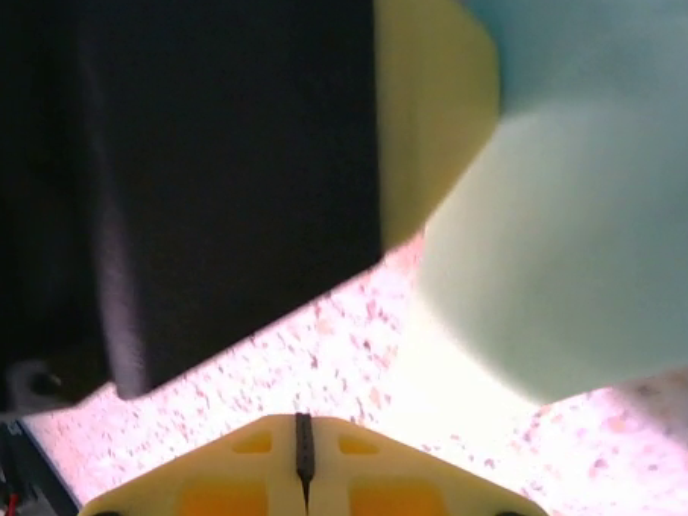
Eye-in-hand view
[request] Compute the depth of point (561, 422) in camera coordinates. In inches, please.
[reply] 4.3
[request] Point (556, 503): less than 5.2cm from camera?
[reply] no
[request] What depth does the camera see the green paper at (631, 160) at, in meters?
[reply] 0.089
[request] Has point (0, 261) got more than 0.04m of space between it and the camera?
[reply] yes
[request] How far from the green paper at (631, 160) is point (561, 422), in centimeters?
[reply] 4.8
